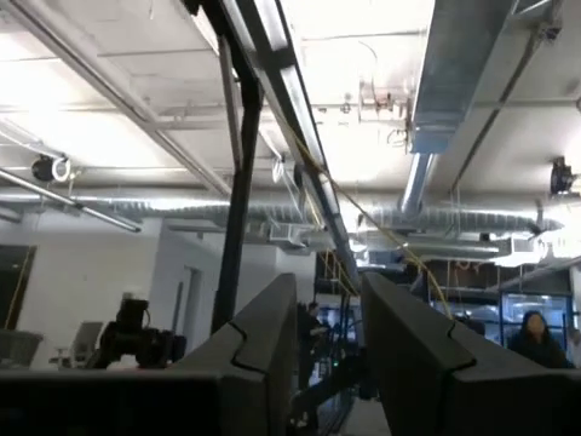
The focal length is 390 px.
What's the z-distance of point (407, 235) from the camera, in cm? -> 517.0 cm
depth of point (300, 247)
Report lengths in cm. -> 559.6 cm
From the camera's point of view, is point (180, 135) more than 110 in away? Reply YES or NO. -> YES
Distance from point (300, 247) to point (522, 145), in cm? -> 308.8 cm
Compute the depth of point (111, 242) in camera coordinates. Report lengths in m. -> 5.308 m
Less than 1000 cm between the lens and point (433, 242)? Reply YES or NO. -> YES
